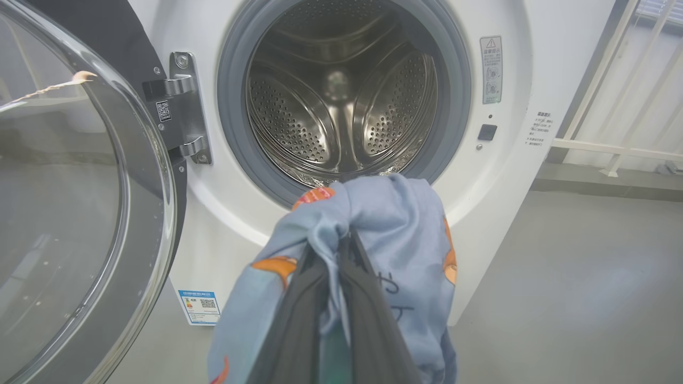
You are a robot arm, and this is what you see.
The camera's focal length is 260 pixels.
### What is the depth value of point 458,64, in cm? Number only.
31.6

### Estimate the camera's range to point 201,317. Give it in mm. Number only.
505

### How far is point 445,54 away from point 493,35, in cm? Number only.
5.8

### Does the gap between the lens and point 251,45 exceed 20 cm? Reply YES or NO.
YES.

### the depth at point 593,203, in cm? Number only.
120.1

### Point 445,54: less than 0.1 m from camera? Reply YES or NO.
NO.

